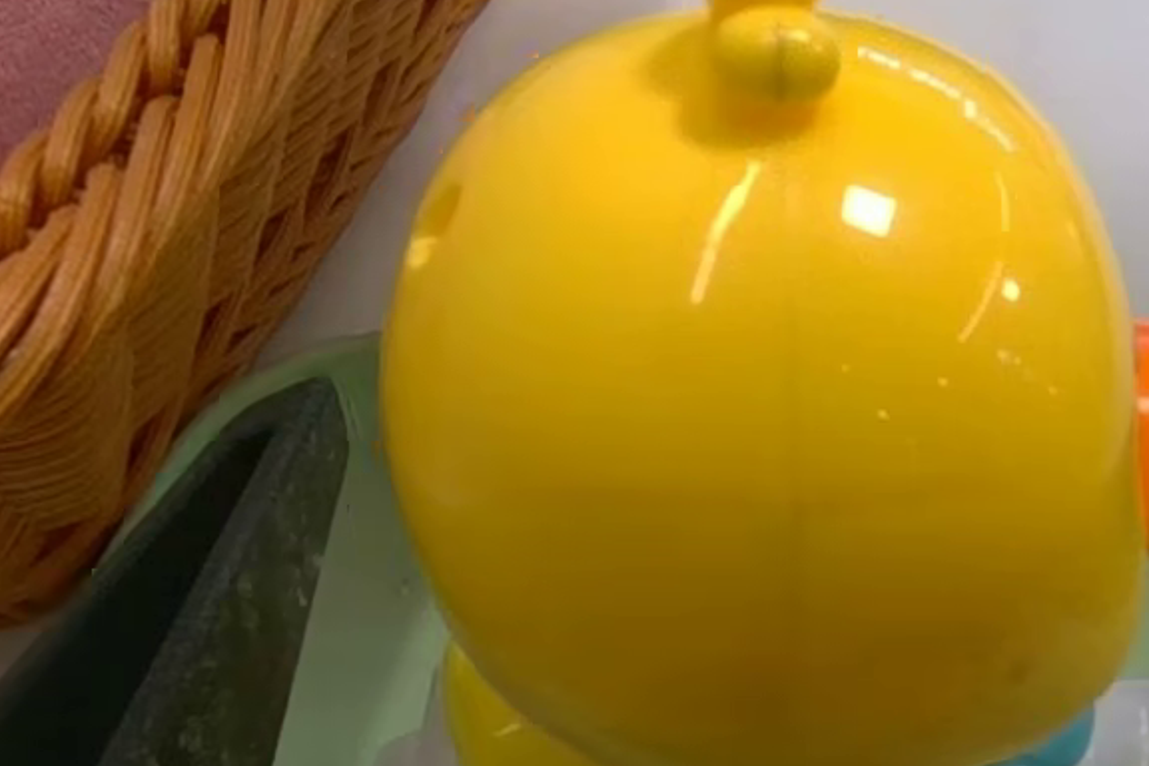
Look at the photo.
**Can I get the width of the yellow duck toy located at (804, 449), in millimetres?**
53 millimetres.

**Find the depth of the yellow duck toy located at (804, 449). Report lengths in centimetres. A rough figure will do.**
7 centimetres.

